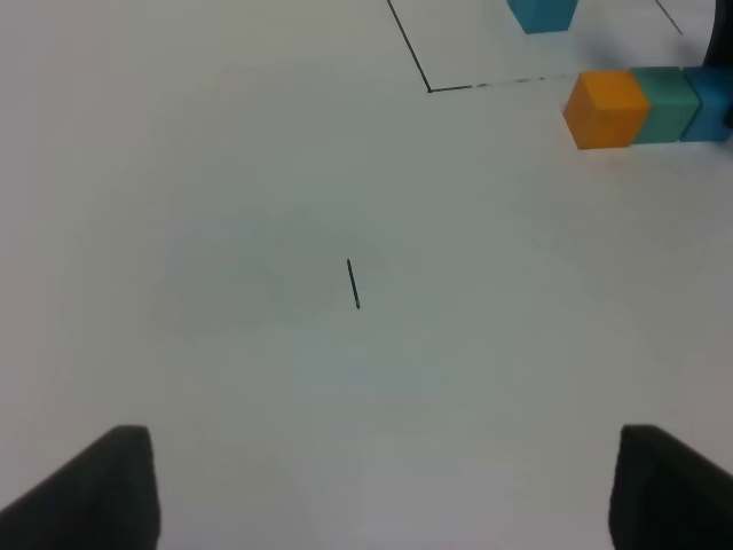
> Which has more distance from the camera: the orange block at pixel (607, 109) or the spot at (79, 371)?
The orange block at pixel (607, 109)
